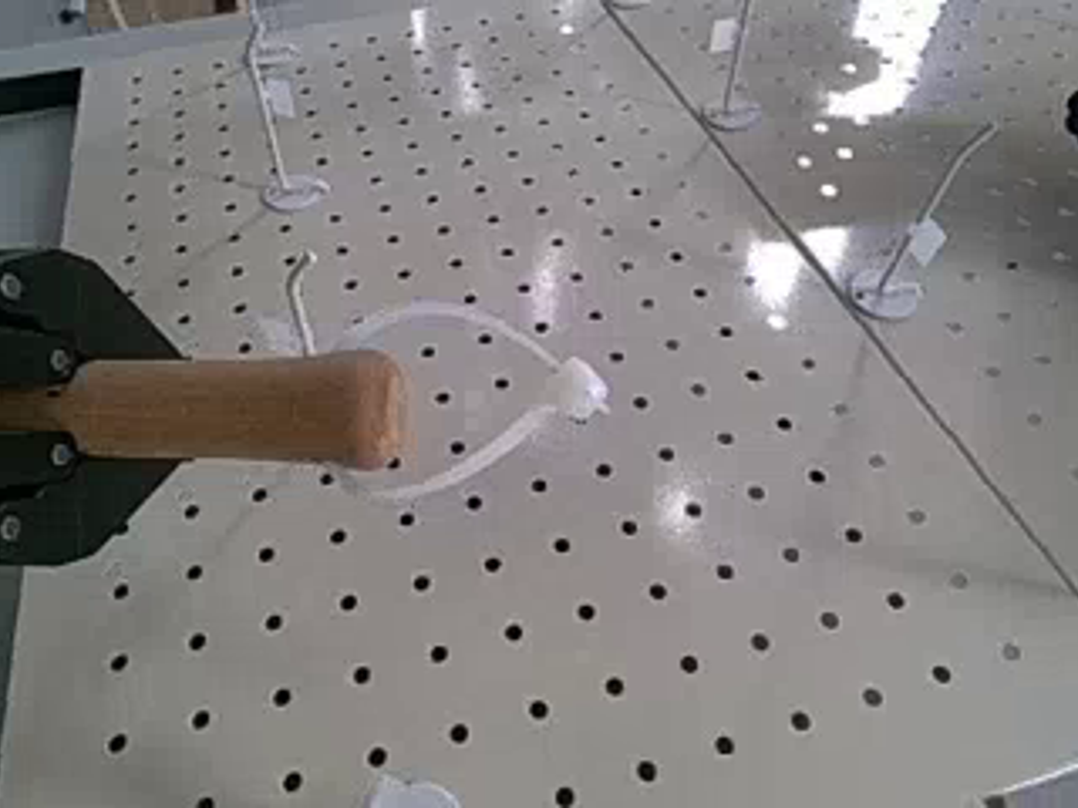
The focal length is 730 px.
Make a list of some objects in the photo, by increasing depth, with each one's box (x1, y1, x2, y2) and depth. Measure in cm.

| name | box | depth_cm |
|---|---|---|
| white hook stand | [849, 125, 997, 320] | 37.1 |
| white hook stand | [246, 10, 330, 212] | 43.2 |
| white hook stand | [704, 0, 761, 131] | 47.3 |
| white hook stand | [249, 0, 300, 67] | 53.7 |

